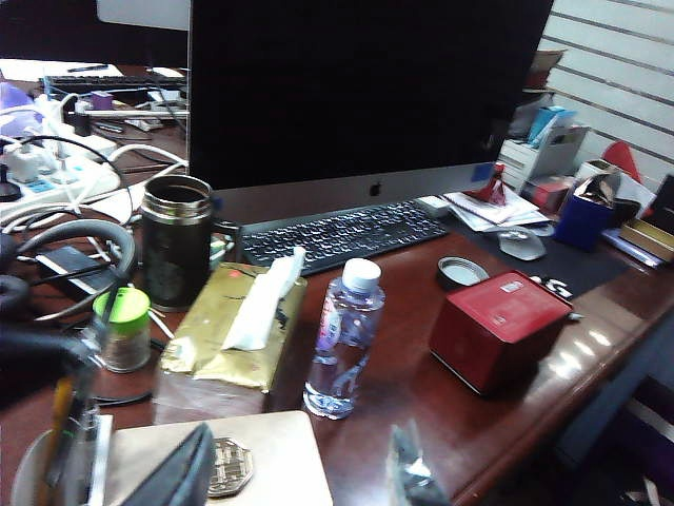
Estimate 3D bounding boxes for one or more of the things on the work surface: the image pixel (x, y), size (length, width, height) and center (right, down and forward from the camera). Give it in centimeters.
- clear plastic water bottle: [354, 302], [5.6, 3.6, 18.3], [0.5, 9.7, 48.4] cm

